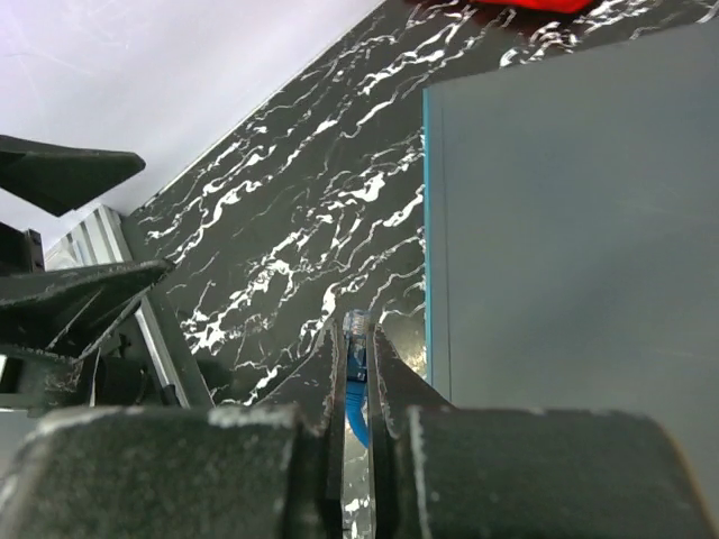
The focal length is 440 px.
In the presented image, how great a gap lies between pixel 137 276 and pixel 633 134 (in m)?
0.405

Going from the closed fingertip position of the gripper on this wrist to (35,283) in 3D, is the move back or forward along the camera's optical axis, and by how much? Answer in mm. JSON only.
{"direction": "forward", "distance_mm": 73}

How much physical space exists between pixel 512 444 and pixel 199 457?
2.3cm

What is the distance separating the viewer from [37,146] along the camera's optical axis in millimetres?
274

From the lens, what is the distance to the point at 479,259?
1.286ft

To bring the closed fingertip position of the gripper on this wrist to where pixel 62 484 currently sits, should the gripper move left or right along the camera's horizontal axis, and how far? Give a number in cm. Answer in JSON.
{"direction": "left", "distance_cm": 1.9}

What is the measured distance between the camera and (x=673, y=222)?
345 mm

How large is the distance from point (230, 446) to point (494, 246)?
1.240 ft

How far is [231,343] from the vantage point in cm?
51.0

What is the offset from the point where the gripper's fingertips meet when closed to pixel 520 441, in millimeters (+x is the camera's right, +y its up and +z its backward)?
(13, 7, 117)

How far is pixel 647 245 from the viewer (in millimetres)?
346

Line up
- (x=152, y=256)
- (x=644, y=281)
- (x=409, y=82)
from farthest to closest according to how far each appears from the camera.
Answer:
(x=152, y=256)
(x=409, y=82)
(x=644, y=281)

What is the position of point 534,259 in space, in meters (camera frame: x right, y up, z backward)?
(0.145, 0.012, -0.375)

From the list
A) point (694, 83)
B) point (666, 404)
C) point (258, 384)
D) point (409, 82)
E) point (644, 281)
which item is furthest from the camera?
point (409, 82)

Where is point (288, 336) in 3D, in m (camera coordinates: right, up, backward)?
(-0.084, -0.068, -0.486)

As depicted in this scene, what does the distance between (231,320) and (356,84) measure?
341 millimetres

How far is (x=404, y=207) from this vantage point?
0.487 meters

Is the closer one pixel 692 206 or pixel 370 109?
pixel 692 206

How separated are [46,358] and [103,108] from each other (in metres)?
0.461

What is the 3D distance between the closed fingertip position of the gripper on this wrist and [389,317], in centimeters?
30.4

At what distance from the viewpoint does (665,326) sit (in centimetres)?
32.4

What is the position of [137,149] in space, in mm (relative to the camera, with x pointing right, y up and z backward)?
(-334, 184, -645)

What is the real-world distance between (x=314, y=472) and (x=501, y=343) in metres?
0.326

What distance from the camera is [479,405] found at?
0.355m

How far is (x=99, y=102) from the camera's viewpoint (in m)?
0.571

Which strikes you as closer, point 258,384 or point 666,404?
point 666,404
